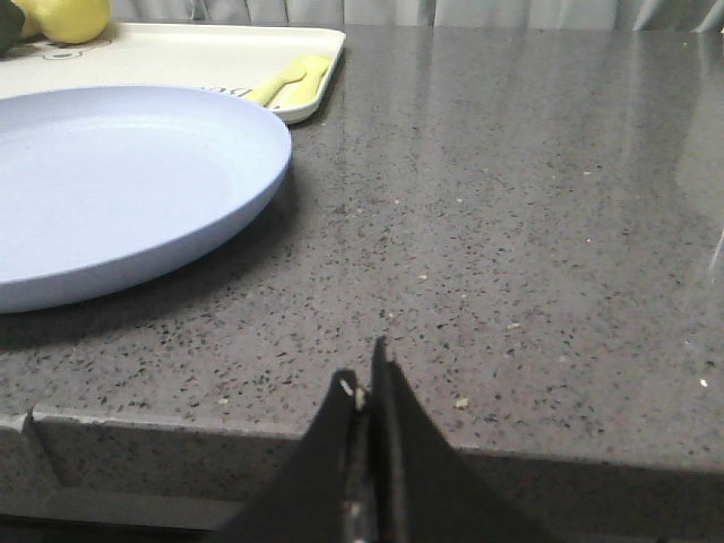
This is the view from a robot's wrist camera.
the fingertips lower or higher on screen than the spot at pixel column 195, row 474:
higher
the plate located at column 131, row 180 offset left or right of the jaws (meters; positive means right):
-0.133
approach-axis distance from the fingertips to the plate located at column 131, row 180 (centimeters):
21.5
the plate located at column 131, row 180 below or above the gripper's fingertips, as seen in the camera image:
above
